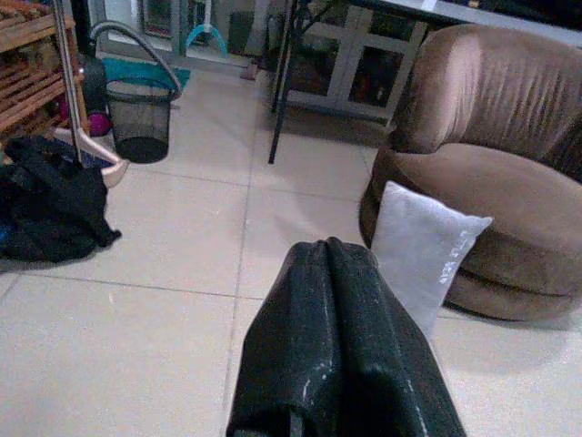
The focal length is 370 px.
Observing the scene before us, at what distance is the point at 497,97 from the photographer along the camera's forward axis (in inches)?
47.00

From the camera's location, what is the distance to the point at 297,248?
9.9 centimetres

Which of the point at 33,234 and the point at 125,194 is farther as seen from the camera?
the point at 125,194

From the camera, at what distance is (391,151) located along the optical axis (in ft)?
3.726

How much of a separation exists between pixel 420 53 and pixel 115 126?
105.5 cm

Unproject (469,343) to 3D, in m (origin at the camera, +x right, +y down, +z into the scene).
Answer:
(0.487, 0.346, 1.037)

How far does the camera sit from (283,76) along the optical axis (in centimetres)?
194.7

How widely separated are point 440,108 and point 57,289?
1.109m

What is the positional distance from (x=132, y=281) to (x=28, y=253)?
0.255 meters

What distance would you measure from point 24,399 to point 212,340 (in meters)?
0.375

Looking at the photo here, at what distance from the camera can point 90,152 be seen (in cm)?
120.5

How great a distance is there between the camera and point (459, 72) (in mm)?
1081

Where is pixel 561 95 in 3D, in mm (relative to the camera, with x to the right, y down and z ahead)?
(851, -398, 1186)

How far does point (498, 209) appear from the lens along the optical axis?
919mm

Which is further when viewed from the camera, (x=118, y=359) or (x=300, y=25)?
(x=300, y=25)

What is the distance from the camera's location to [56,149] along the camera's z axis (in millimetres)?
951

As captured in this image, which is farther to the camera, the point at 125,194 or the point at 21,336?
the point at 125,194

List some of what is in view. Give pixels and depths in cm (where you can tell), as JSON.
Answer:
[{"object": "pillow", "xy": [423, 255], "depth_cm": 90.2}, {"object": "mesh bin", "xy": [139, 118]}]
